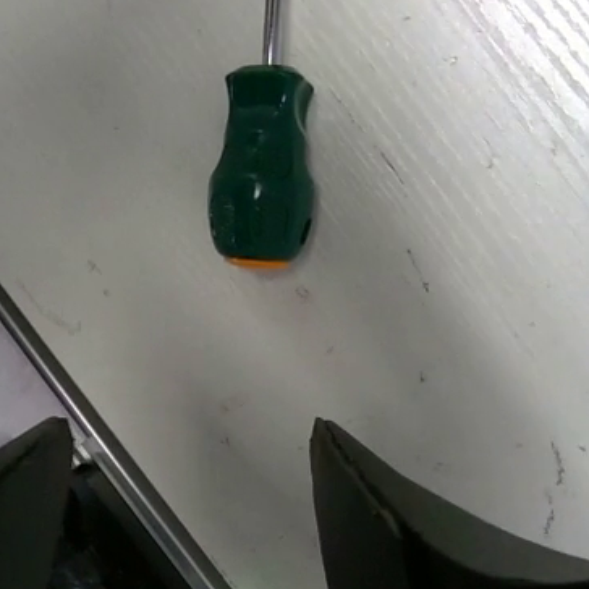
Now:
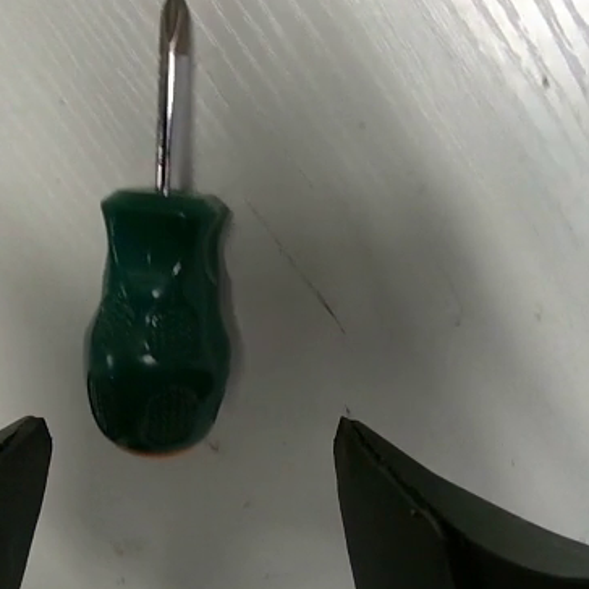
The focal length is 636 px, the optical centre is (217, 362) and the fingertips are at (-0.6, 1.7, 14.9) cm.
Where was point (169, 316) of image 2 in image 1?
[268, 148]
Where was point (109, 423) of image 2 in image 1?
[223, 236]
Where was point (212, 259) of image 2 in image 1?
[302, 117]
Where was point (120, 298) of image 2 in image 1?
[234, 138]
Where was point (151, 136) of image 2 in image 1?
[260, 37]
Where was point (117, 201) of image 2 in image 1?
[236, 71]
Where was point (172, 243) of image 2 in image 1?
[272, 96]
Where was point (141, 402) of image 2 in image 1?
[245, 211]
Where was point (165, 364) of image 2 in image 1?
[265, 183]
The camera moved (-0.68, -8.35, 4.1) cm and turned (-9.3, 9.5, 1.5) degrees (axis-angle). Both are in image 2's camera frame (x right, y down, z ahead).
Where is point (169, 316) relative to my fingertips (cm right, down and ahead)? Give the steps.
Match in image 1: (268, 148)
Lens distortion: small
Corrected for the turn = (268, 148) rotated by (9.3, -9.5, -1.5) degrees = (154, 25)
Parallax in y = 25 − 316 = -291 px
Pixels from centre = 25 − 362 = -337 px
Depth = (focal length × move down − pixels from centre × move ahead) / parallax = (636 × (-8.35) − (-337) × 4.1) / (-291) = (-5310.6 − (-1381.7)) / (-291) = -3928.9 / (-291) = 13.5 cm
Right of the camera = (x − centre x) × depth / focal length = (169 − 217) × 13.5 / 636 = -1.0 cm
Down from the camera = (y − centre y) × depth / focal length = (316 − 362) × 13.5 / 636 = -1.0 cm
From the fingertips = (right, down, depth) − fingertips = (-1.0, -1.0, 13.5) − (-0.6, 1.7, 14.9) = (-0.4, -2.7, -1.4) cm
Is that point where the fingertips would close? no
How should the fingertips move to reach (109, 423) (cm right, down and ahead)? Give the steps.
Match in image 1: (223, 236)
Lens distortion: small
Corrected for the turn = (223, 236) rotated by (9.3, -9.5, -1.5) degrees = (109, 123)
Parallax in y = 123 − 423 = -300 px
Pixels from centre = 123 − 362 = -239 px
Depth = (focal length × move down − pixels from centre × move ahead) / parallax = (636 × (-8.35) − (-239) × 4.1) / (-300) = (-5310.6 − (-979.9)) / (-300) = -4330.7 / (-300) = 14.4 cm
Right of the camera = (x − centre x) × depth / focal length = (109 − 217) × 14.4 / 636 = -2.4 cm
Down from the camera = (y − centre y) × depth / focal length = (423 − 362) × 14.4 / 636 = 1.4 cm
From the fingertips = (right, down, depth) − fingertips = (-2.4, 1.4, 14.4) − (-0.6, 1.7, 14.9) = (-1.8, -0.3, -0.5) cm
Is that point where the fingertips would close? yes
